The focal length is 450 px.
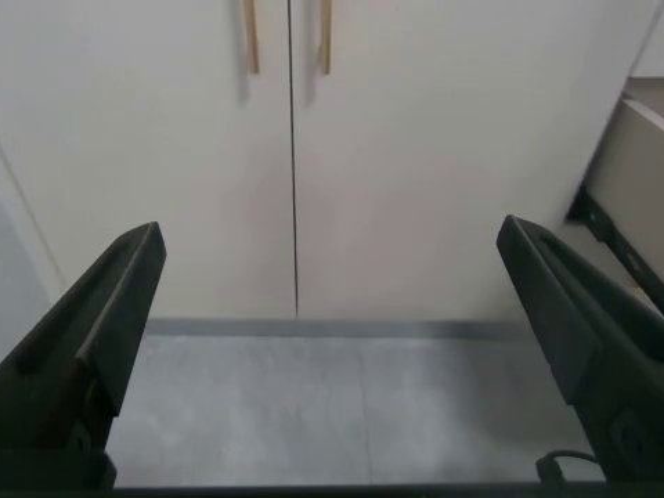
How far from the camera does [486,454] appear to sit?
2.540 feet

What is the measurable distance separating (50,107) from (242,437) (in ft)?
1.950

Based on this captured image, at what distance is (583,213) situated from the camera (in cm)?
68.3

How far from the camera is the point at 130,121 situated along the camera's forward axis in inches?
21.71

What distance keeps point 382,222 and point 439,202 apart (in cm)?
8.7

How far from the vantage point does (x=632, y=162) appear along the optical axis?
580 millimetres

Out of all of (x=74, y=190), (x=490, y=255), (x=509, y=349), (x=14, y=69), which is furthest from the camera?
(x=509, y=349)

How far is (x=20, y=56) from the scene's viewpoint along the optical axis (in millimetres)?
488

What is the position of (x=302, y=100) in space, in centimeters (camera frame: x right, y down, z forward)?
(-3.8, -18.2, 55.1)

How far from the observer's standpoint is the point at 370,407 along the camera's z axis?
83.1 centimetres

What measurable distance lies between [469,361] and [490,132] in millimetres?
507

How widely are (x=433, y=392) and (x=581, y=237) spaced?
0.378 metres

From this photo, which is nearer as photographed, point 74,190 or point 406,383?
point 74,190

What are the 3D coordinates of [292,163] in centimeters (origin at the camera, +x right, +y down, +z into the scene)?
(-5.6, -11.6, 61.2)

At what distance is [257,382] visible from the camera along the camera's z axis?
85.9 centimetres

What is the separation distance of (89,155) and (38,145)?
66 millimetres

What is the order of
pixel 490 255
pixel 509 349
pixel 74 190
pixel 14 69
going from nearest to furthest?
pixel 14 69
pixel 74 190
pixel 490 255
pixel 509 349

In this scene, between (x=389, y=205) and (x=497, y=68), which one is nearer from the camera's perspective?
(x=497, y=68)

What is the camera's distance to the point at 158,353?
2.949 feet

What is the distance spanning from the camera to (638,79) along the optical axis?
568 mm

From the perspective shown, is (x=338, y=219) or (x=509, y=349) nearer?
(x=338, y=219)

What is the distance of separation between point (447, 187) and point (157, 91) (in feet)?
1.337

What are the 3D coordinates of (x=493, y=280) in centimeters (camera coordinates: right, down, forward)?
(27.3, 5.4, 78.8)
